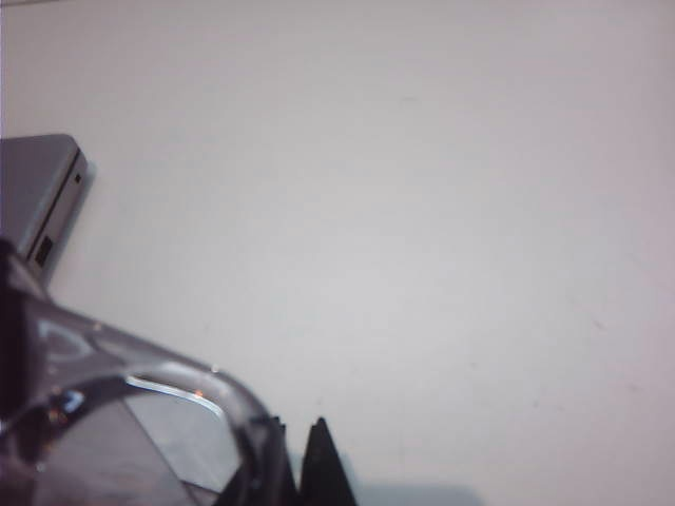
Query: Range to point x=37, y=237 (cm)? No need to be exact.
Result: 20 cm.
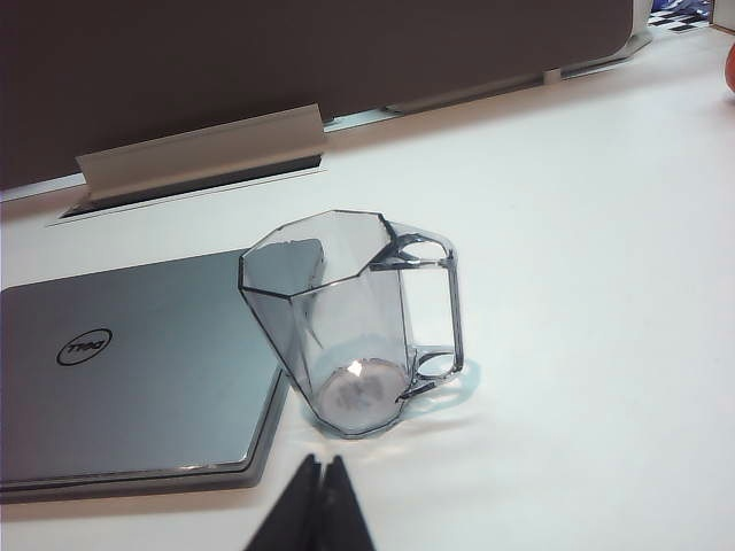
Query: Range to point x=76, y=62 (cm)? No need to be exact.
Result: 71 cm.
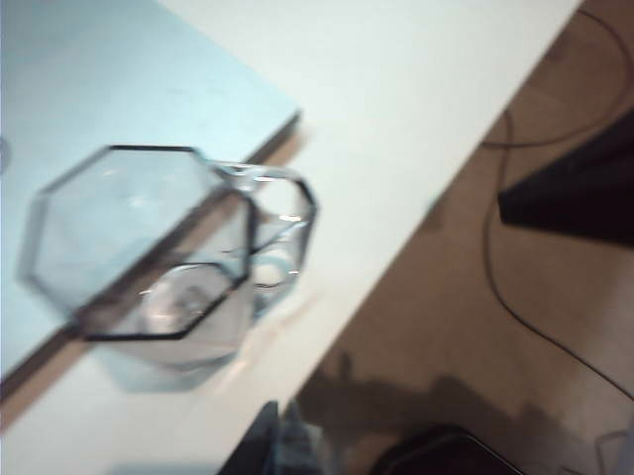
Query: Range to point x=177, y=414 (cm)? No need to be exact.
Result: 23 cm.
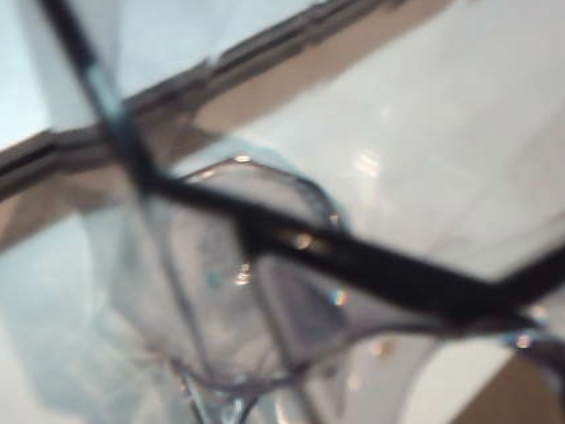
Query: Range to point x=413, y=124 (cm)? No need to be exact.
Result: 19 cm.
